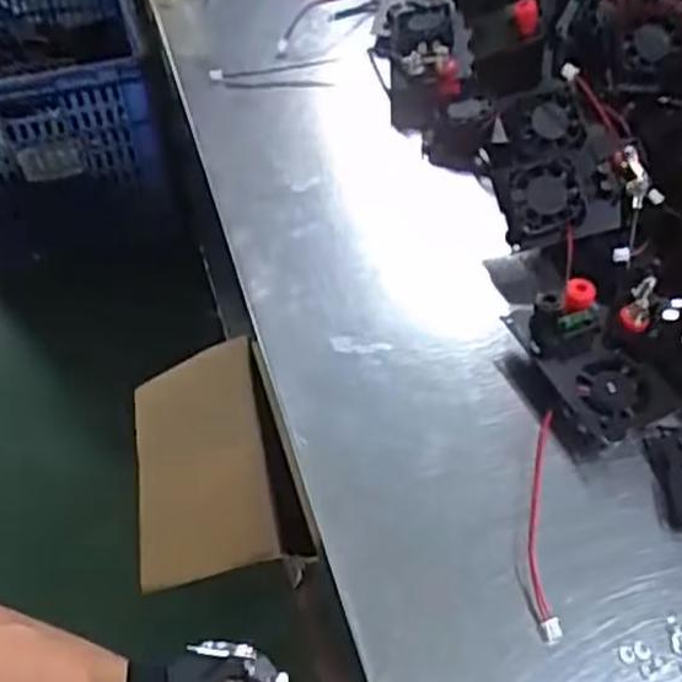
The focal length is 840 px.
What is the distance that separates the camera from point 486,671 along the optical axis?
0.350m

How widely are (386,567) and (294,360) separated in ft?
0.429

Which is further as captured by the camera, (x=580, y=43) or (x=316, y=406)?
(x=580, y=43)

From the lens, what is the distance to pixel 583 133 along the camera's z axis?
51.7 cm

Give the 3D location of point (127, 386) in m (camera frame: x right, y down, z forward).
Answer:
(-0.421, 0.092, 1.682)

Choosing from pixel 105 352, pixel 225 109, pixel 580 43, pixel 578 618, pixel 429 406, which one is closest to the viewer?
pixel 578 618

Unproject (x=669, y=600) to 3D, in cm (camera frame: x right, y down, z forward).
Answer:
(14.8, 11.7, 36.6)

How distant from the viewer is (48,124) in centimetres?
149.1

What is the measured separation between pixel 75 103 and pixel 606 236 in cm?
121.6

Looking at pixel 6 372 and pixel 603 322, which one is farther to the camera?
pixel 6 372

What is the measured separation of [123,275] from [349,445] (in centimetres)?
127.1

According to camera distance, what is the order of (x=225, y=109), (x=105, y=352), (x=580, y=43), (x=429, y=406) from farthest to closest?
(x=105, y=352) → (x=225, y=109) → (x=580, y=43) → (x=429, y=406)

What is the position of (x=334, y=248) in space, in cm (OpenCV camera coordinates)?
(-0.3, -5.4, 50.7)

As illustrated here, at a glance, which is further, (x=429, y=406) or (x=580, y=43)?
(x=580, y=43)

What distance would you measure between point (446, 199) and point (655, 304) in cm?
17.7

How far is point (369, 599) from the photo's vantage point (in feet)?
1.242

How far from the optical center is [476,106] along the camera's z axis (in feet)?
1.828

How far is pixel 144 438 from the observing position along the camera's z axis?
1029 mm

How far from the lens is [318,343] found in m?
0.468

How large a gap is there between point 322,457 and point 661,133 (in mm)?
274

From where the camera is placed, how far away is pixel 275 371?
0.462 metres

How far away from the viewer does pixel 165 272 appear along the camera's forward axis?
158.5cm

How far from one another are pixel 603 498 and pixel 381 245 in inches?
9.71
